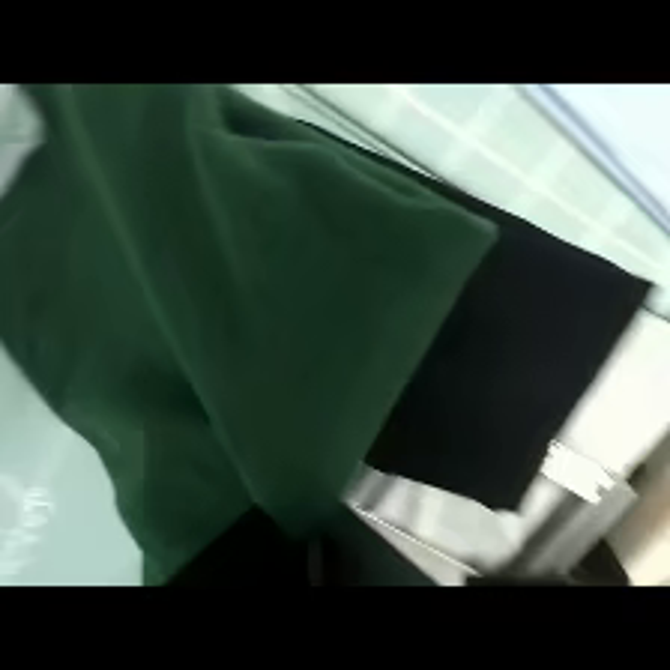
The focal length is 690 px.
[request] The surface at (x=462, y=348) is how far from the surface at (x=620, y=321), in mm? Return JSON.
[reply] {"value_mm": 107}
[request] Find the real distance, not the image one, between the surface at (x=632, y=231) and the surface at (x=536, y=387). Answer in mm. Return JSON.
[reply] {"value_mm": 118}
[request] How far is the surface at (x=632, y=231) from where the picture was taken, in mm? Return JSON.
[reply] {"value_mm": 447}
[request] How far do you reckon the surface at (x=530, y=160) is from the surface at (x=569, y=124), in mm? Return JSON.
[reply] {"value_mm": 30}
[request] How far is the surface at (x=530, y=160) from me, looking through this camera, in mm? Return JSON.
[reply] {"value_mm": 438}
